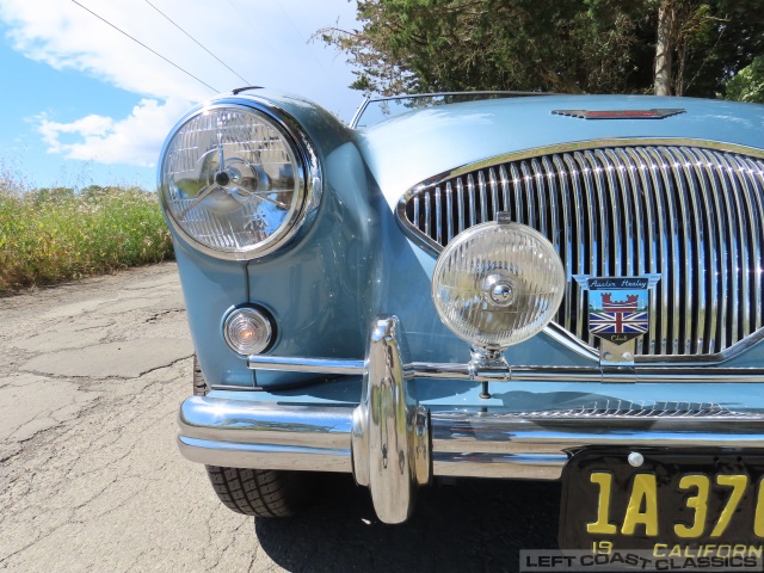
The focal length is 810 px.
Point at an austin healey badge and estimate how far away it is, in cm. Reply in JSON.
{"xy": [618, 306], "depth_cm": 94.7}
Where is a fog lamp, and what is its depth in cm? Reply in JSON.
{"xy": [498, 284], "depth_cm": 84.8}
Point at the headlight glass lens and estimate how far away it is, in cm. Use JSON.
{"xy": [232, 182], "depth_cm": 96.2}
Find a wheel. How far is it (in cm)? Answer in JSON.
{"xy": [260, 490], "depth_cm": 108.3}
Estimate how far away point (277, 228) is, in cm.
97.8
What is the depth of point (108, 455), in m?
1.443
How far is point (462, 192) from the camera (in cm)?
103.9
